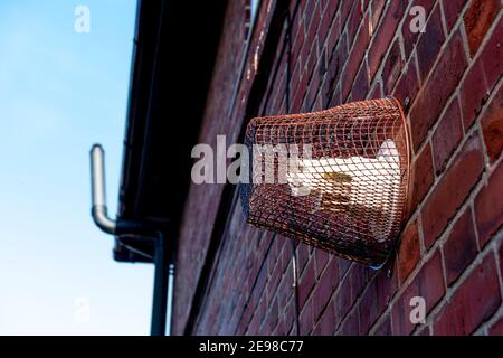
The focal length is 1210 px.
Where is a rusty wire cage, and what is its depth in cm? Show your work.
Location: (332, 177)
Opposite edges: (249, 172), (408, 184)
Span in pixels = sqrt((408 - 249)^2 + (184 - 172)^2) = 159 px
Real span: about 24.0 cm
Depth = focal length * real span / span in pixels = 1210 * 24.0 / 159 = 182.6 cm
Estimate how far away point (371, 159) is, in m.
1.788
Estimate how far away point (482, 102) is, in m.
1.589
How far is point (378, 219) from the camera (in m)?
1.824
